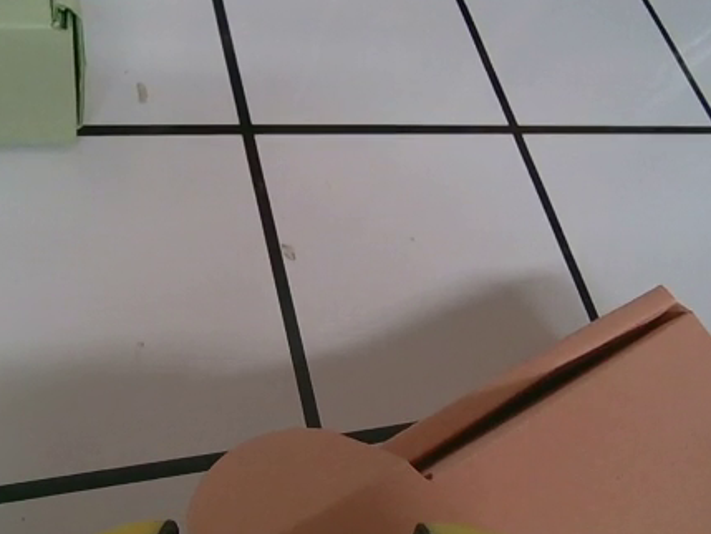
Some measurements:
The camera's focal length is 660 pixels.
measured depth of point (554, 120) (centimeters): 25.6
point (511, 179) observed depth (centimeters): 23.3
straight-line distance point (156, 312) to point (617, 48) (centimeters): 22.7
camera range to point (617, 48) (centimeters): 29.1
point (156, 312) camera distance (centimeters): 16.6
